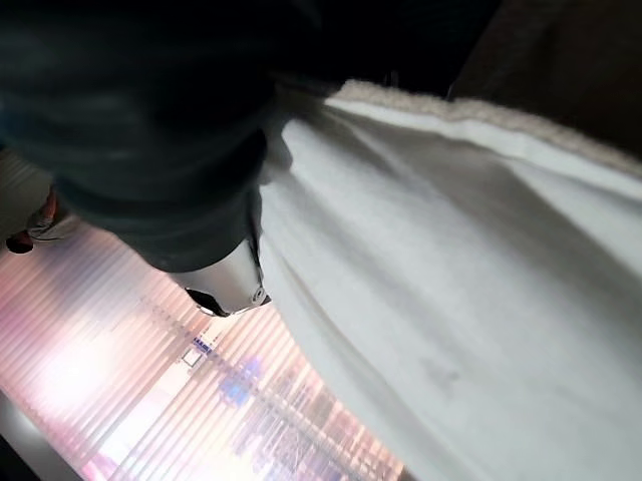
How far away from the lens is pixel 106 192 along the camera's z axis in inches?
2.73

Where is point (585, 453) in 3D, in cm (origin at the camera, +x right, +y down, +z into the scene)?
(5.0, 3.6, 5.6)

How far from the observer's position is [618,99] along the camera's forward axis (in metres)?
0.078

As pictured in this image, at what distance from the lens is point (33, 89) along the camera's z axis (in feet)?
0.169

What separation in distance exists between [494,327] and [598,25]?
8.3cm

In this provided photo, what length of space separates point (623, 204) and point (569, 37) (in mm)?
60

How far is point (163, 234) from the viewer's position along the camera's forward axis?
80mm

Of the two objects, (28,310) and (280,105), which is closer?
(280,105)

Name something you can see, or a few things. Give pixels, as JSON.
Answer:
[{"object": "duvet", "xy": [451, 301]}]

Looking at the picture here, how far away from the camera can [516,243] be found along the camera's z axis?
5.9cm

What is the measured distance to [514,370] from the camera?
0.061 m

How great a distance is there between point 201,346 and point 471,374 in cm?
113.2

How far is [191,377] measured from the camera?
41.15 inches

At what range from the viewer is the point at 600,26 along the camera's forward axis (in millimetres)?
78

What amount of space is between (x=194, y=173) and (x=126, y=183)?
1.4 centimetres

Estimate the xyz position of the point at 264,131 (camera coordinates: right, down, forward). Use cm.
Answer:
(-1.0, -3.0, 7.6)

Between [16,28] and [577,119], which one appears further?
[577,119]

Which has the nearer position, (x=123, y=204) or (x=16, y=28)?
(x=16, y=28)
